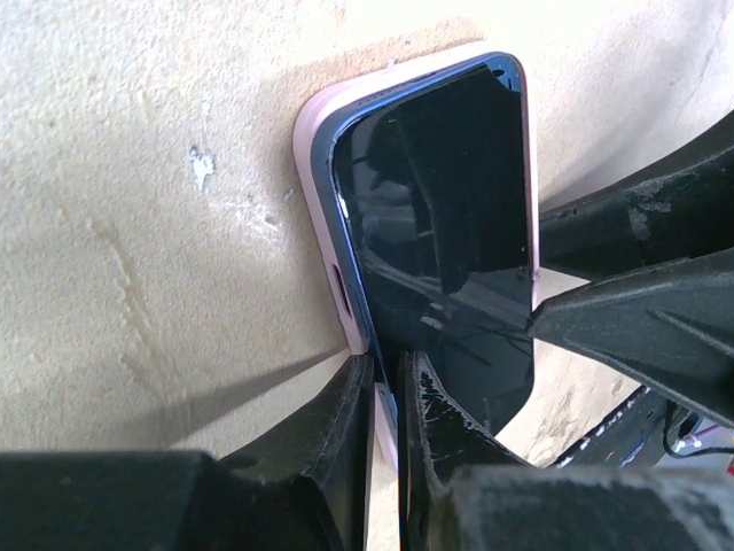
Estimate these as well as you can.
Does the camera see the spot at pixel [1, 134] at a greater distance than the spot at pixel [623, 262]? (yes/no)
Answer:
No.
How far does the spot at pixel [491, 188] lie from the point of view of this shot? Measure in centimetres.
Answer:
14.6 cm.
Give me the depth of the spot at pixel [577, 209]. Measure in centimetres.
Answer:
17.5 cm.
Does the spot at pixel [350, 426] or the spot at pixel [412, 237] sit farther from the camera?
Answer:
The spot at pixel [412, 237].
